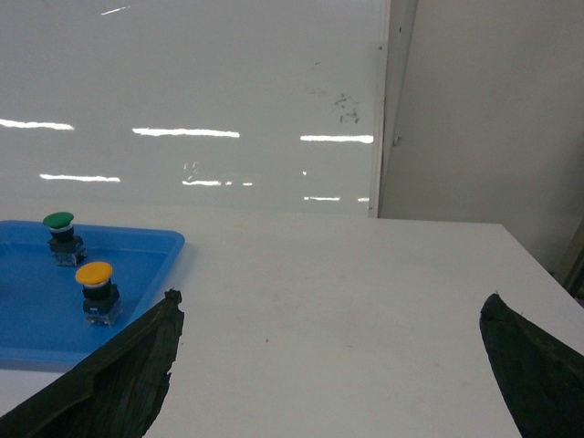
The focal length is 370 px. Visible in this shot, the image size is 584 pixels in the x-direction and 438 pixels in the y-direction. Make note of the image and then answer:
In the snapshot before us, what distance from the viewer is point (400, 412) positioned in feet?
1.201

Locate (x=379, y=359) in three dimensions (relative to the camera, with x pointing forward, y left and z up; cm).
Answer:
(42.4, -9.3, -15.6)

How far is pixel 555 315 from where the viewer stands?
50.7 centimetres

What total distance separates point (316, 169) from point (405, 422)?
0.490 metres

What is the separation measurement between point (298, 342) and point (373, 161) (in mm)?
423

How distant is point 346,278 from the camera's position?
0.555 m

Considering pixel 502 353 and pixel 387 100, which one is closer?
pixel 502 353

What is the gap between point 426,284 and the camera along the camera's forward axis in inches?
21.76

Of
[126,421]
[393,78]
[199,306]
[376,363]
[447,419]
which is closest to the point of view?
[126,421]

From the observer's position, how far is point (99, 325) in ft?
1.435

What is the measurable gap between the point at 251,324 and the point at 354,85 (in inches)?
19.75

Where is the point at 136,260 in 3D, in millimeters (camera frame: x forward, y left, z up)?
(558, 250, -54)

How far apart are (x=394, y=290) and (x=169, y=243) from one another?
354 millimetres

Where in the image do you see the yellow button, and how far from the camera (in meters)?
[94, 273], 0.410 meters

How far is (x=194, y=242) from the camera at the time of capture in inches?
24.21

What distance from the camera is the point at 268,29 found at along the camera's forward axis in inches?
27.36

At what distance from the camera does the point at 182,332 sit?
0.443m

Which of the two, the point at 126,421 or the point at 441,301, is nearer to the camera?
the point at 126,421
